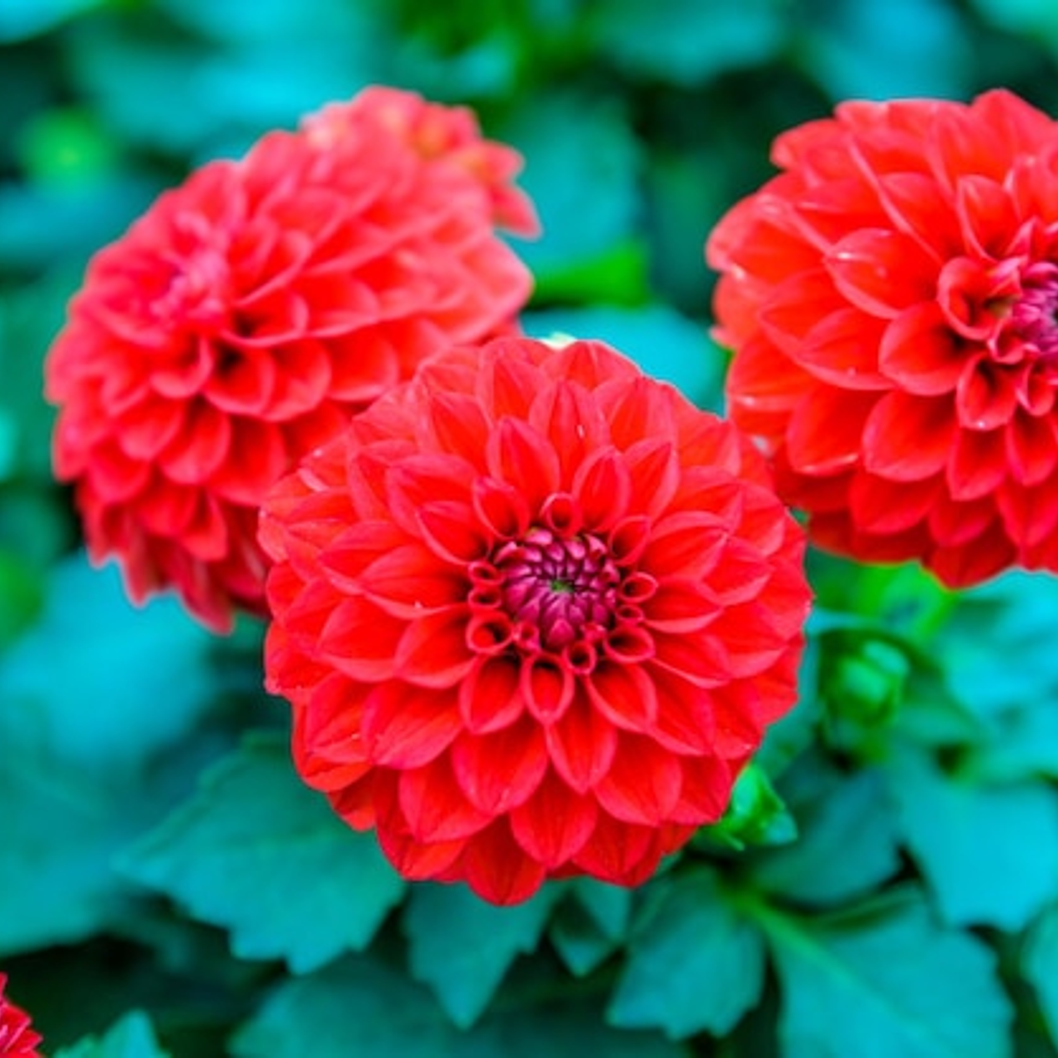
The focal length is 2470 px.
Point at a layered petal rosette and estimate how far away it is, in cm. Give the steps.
Pixel: (530, 618)
Opposite edges: (429, 877), (631, 365)
Size in the image = sqrt((631 - 429)**2 + (877 - 365)**2) = 550 px
Real size ~ 9.1 cm
Distance = focal length * real size / size in the image = 2470 * 9.1 / 550 = 40.9 cm
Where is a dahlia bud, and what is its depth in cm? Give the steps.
Pixel: (750, 816)
Opposite edges: (702, 844), (778, 796)
Size in the image = sqrt((778 - 702)**2 + (844 - 796)**2) = 90 px
Real size ~ 1.6 cm
Distance = focal length * real size / size in the image = 2470 * 1.6 / 90 = 43.9 cm
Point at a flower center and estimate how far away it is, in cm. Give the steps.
Pixel: (563, 593)
Opposite edges: (469, 598), (654, 585)
Size in the image = sqrt((654 - 469)**2 + (598 - 585)**2) = 185 px
Real size ~ 3.1 cm
Distance = focal length * real size / size in the image = 2470 * 3.1 / 185 = 41.4 cm
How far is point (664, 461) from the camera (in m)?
0.41
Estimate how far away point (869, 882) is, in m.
0.52
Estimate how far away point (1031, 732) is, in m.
0.55
